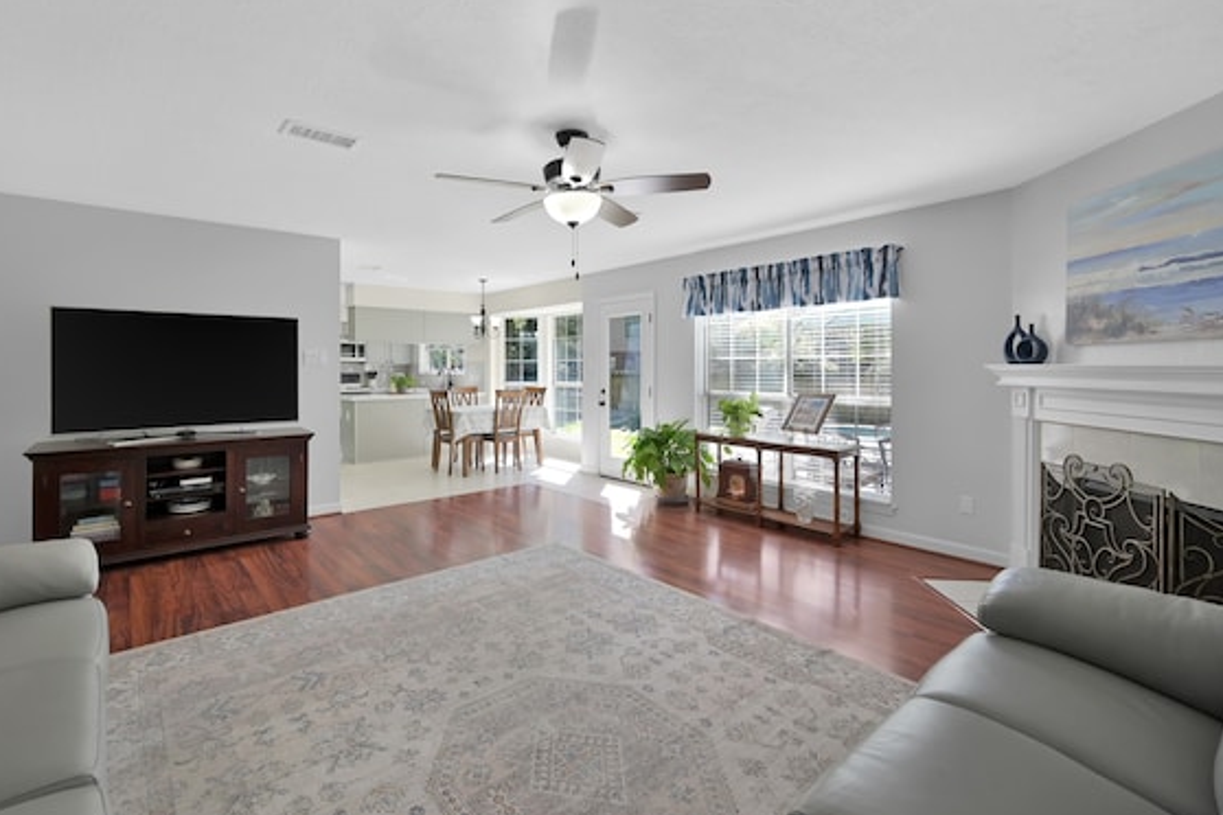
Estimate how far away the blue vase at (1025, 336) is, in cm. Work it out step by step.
Edge pixels: (1017, 314), (1017, 364)
Real size ≈ 28.7 cm
Apparent size = 364 - 314 = 50 px
Focal length ≈ 560 px
Depth = focal length · real size / apparent size = 560 · 28.7 / 50 = 321.4 cm
